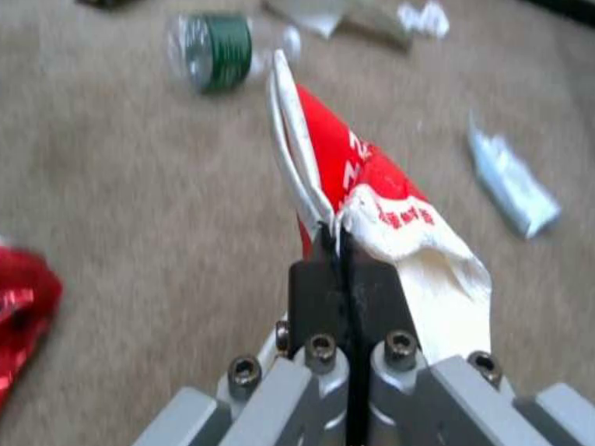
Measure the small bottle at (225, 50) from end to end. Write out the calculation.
Real size ≈ 16.7 cm
Edge pixels: (167, 54), (300, 47)
Size in the image = √((300 - 167)² + (54 - 47)²) = 133 px
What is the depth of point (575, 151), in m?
0.502
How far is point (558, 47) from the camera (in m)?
0.767
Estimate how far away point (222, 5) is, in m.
0.549
